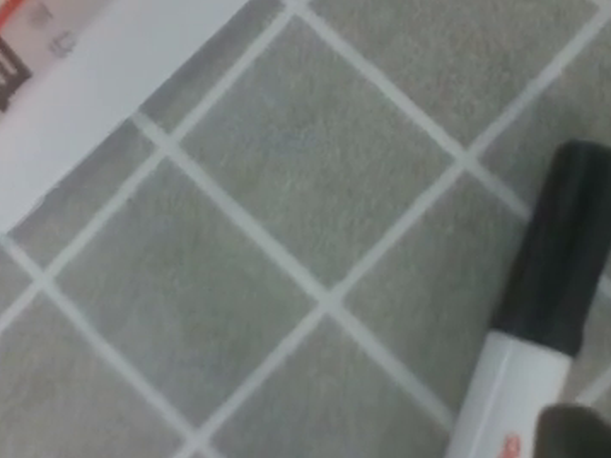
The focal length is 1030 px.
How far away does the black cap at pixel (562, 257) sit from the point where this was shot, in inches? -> 7.4 in.
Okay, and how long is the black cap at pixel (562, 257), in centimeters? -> 3.8 cm.
